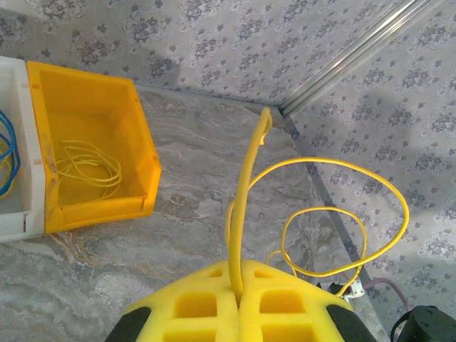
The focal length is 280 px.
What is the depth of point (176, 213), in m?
0.421
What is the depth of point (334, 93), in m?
0.736
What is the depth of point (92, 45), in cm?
40.9
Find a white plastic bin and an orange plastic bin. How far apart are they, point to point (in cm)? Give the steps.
White plastic bin: pixel (23, 206), depth ≈ 28.5 cm
Orange plastic bin: pixel (94, 110), depth ≈ 38.8 cm
Gap across the image ≈ 12.5 cm
Depth gap = 38.8 - 28.5 = 10.3 cm
Distance = sqrt(gap across the image^2 + depth gap^2) = sqrt(12.5^2 + 10.3^2) = 16.2 cm
